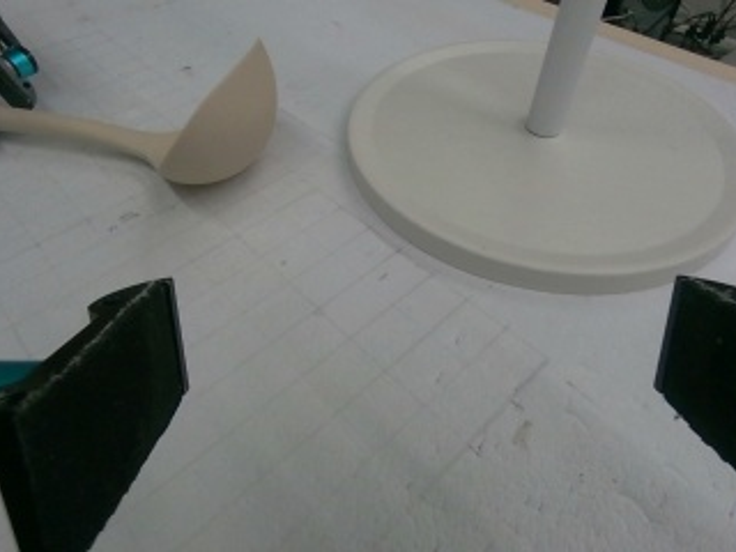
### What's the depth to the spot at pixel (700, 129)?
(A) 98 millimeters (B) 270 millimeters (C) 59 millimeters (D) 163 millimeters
(B) 270 millimeters

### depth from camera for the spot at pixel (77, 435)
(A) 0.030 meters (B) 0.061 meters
(B) 0.061 meters

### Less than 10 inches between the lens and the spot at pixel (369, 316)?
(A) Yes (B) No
(A) Yes

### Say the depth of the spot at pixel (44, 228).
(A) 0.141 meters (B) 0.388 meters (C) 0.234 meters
(C) 0.234 meters

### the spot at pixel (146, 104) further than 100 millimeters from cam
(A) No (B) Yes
(B) Yes

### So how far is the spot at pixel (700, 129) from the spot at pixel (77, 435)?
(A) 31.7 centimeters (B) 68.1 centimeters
(A) 31.7 centimeters

